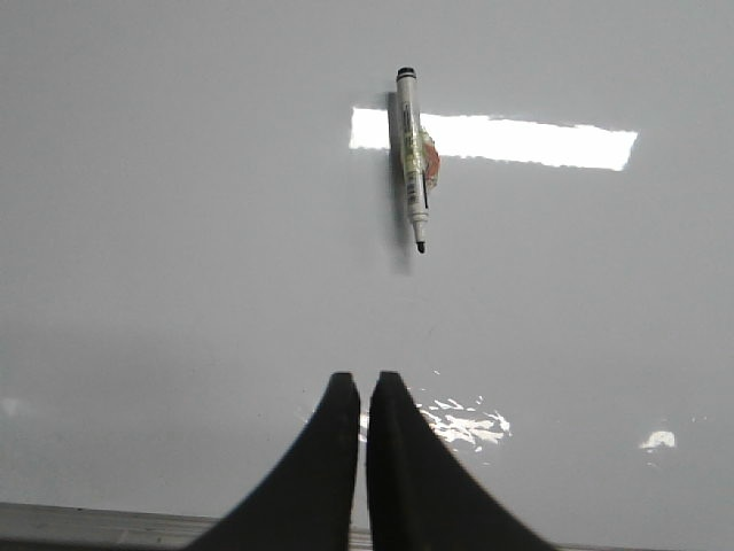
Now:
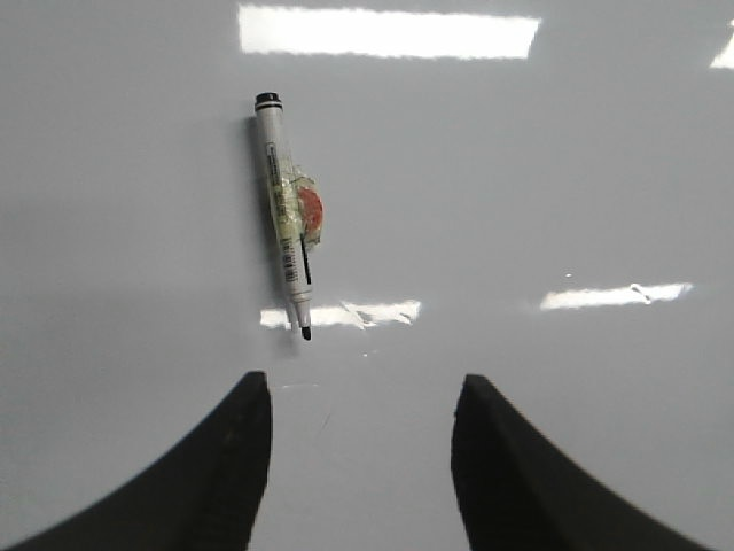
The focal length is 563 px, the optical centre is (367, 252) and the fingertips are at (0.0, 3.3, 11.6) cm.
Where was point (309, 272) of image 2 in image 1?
[427, 201]
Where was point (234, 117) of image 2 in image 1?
[378, 90]
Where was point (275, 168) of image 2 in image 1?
[408, 120]
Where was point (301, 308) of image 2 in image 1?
[418, 226]
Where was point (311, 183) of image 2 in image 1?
[432, 142]
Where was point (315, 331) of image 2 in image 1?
[428, 248]
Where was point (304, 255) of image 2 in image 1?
[424, 187]
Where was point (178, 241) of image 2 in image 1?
[327, 172]
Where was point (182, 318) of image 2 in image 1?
[323, 229]
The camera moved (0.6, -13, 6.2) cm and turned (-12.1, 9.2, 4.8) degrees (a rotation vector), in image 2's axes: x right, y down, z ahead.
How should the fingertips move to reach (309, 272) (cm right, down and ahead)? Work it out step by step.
In image 1: (427, 201)
Lens distortion: small
With the camera's turn undone = (427, 201) rotated by (12.1, -9.2, -4.8) degrees = (327, 76)
Disparity in y = 76 - 272 = -196 px
Pixels from centre = 76 - 252 = -176 px
Depth = (focal length · move down - pixels from centre · move ahead) / disparity = (563 · (-13) - (-176) · 6.2) / (-196) = (-7319 - (-1091.2)) / (-196) = -6227.8 / (-196) = 31.8 cm
Right of the camera = (x - centre x) · depth / focal length = (309 - 367) · 31.8 / 563 = -3.3 cm
Down from the camera = (y - centre y) · depth / focal length = (272 - 252) · 31.8 / 563 = 1.1 cm
From the fingertips = (right, down, depth) - fingertips = (-3.3, 1.1, 31.8) - (0.0, 3.3, 11.6) = (-3.3, -2.2, 20.2) cm
Would the fingertips close on that exact spot? no
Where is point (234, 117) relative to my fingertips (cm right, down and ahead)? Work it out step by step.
In image 1: (378, 90)
Lens distortion: small
With the camera's turn undone = (378, 90) rotated by (12.1, -9.2, -4.8) degrees = (263, -49)
Disparity in y = -49 - 117 = -166 px
Pixels from centre = -49 - 252 = -301 px
Depth = (focal length · move down - pixels from centre · move ahead) / disparity = (563 · (-13) - (-301) · 6.2) / (-166) = (-7319 - (-1866.2)) / (-166) = -5452.8 / (-166) = 32.8 cm
Right of the camera = (x - centre x) · depth / focal length = (234 - 367) · 32.8 / 563 = -7.7 cm
Down from the camera = (y - centre y) · depth / focal length = (117 - 252) · 32.8 / 563 = -7.9 cm
From the fingertips = (right, down, depth) - fingertips = (-7.7, -7.9, 32.8) - (0.0, 3.3, 11.6) = (-7.7, -11.2, 21.2) cm
Would the fingertips close on that exact spot? no
